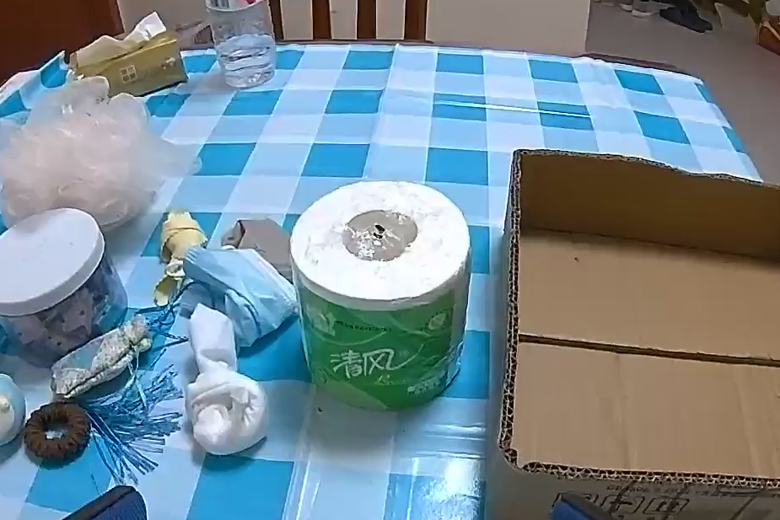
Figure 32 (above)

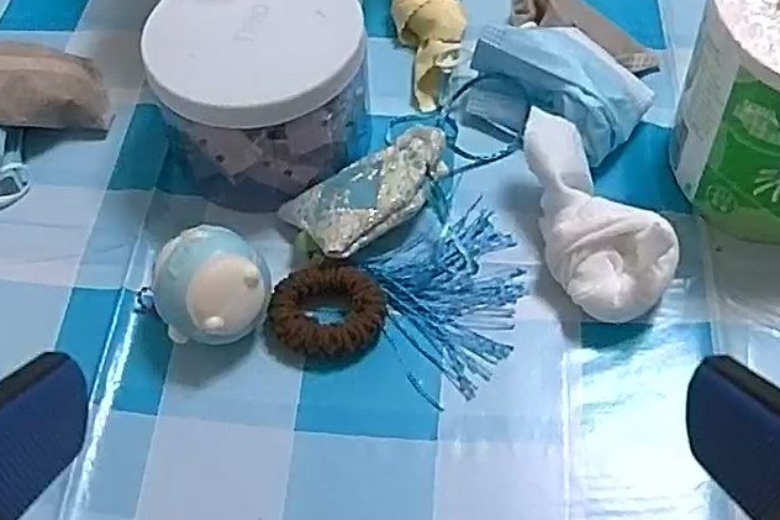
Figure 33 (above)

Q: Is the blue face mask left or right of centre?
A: right
